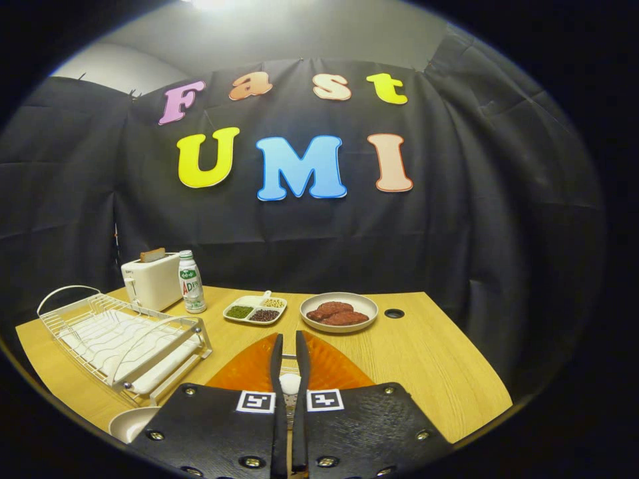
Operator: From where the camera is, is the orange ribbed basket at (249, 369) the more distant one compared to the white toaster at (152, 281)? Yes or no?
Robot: No
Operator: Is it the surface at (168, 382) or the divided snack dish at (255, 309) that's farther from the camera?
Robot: The divided snack dish at (255, 309)
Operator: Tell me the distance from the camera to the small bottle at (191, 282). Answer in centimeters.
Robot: 49.5 centimeters
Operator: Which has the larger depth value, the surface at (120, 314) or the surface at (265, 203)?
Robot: The surface at (265, 203)
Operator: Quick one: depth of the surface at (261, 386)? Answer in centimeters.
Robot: 7.3 centimeters
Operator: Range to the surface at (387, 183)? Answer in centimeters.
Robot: 82.7 centimeters
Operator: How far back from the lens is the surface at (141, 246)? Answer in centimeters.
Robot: 77.8 centimeters
